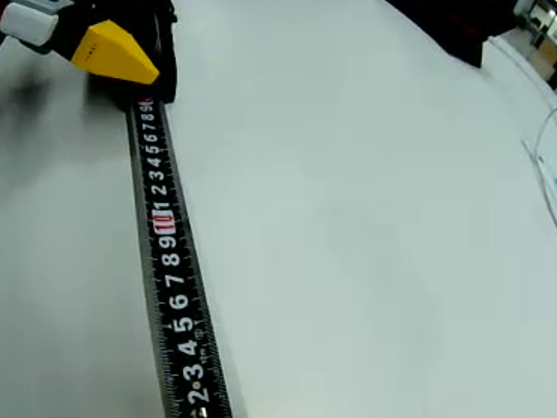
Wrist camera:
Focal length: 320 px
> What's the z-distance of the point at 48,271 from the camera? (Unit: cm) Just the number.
12.7
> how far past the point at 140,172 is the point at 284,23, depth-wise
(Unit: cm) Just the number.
14.4
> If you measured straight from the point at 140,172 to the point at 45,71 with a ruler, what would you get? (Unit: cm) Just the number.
18.2
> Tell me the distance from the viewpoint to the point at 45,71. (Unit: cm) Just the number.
20.9
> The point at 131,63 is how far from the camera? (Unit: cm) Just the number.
15.4
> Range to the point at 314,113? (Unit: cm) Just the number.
21.7
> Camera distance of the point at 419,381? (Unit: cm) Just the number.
13.9
